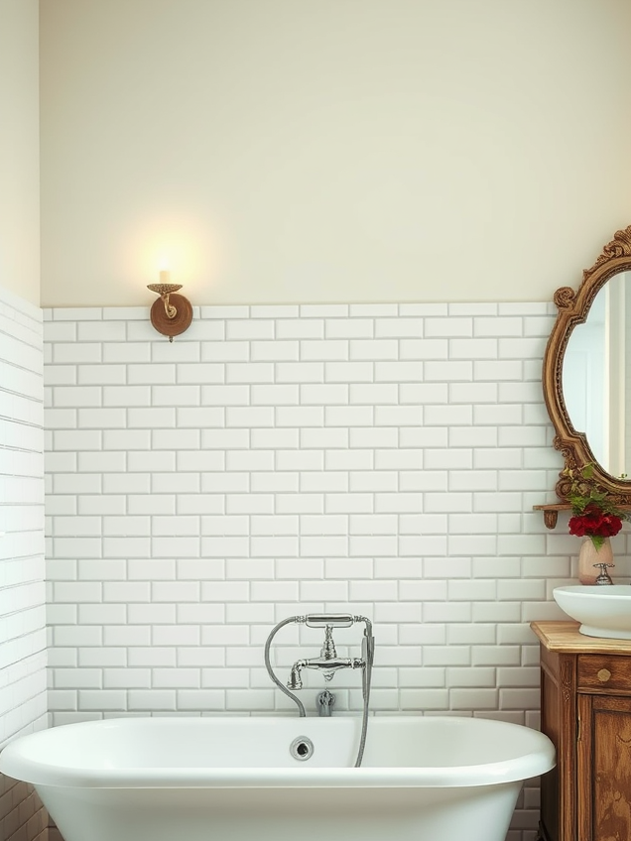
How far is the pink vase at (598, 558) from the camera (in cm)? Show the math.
Edges: (587, 536), (587, 585)
Physical size ≈ 17.4 cm
Size in pixels = 585 - 536 = 49 px
Focal length ≈ 1190 px
Depth = focal length × physical size / size in pixels = 1190 × 17.4 / 49 = 422.6 cm
